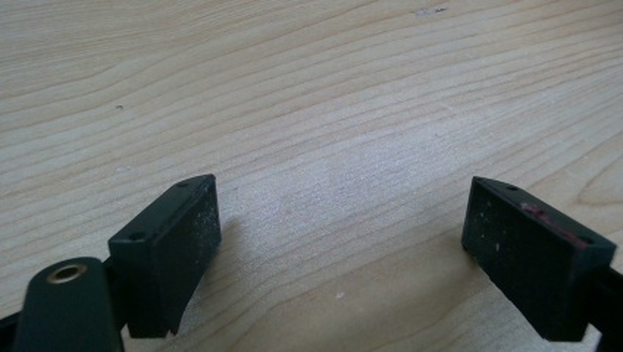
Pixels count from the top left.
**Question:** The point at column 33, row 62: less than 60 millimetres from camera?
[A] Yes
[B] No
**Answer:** [B]

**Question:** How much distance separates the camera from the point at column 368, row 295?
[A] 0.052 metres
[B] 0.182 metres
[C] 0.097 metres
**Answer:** [C]

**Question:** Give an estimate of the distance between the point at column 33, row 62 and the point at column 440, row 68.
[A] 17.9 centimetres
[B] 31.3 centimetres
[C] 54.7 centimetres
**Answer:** [A]

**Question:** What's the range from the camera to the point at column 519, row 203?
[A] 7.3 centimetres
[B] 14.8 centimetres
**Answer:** [A]

